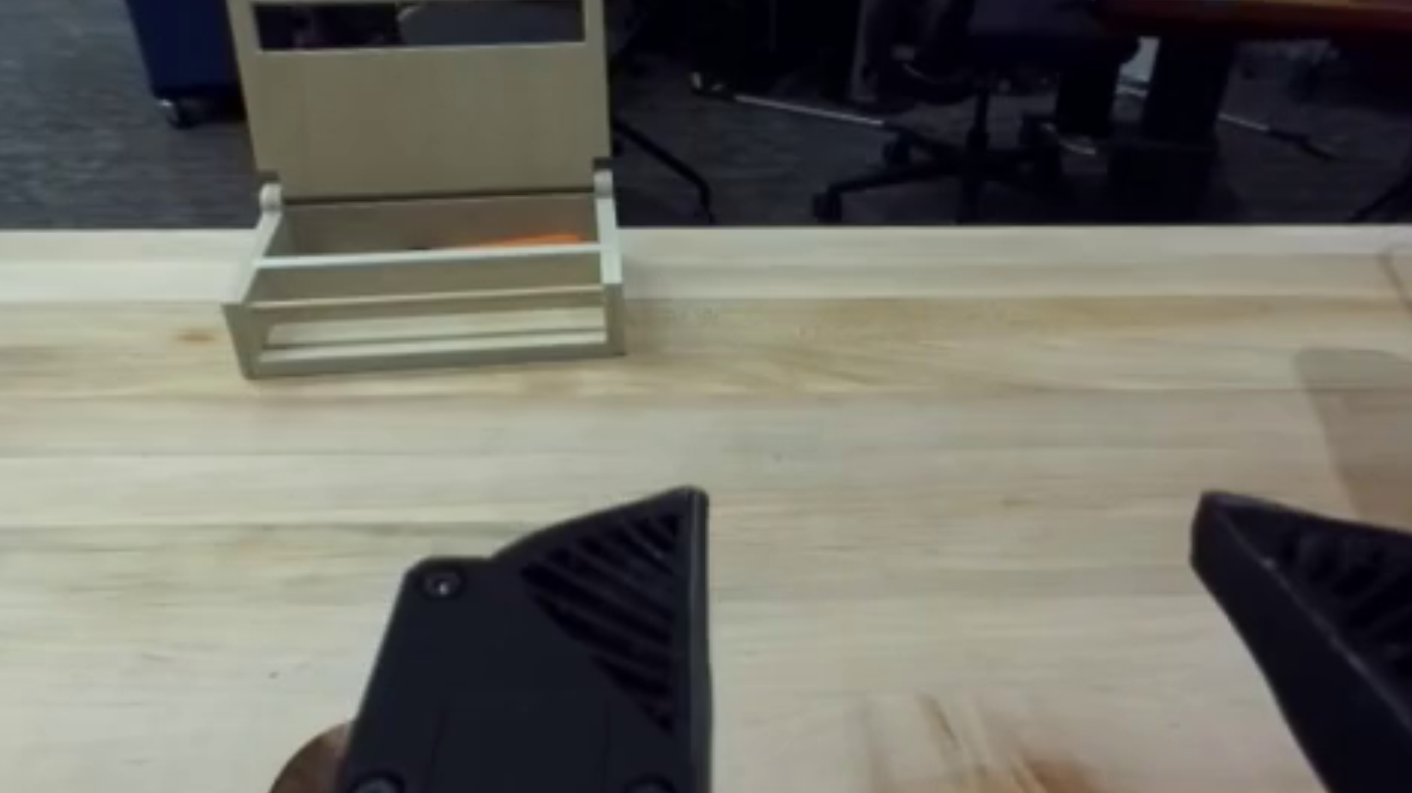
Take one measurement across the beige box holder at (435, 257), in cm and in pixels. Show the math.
Actual span ≈ 18.3 cm
Edges: (269, 179), (604, 170)
Span in pixels = √((604 - 269)² + (179 - 170)²) = 335 px
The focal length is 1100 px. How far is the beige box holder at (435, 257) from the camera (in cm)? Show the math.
Distance from the camera = focal length × actual span / span in pixels = 1100 × 18.3 / 335 = 60.1 cm
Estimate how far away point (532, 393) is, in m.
0.528
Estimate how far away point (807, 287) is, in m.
0.614
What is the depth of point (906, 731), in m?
0.366
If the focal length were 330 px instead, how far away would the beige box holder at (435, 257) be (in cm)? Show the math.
Distance from the camera = focal length × actual span / span in pixels = 330 × 18.3 / 335 = 18.0 cm
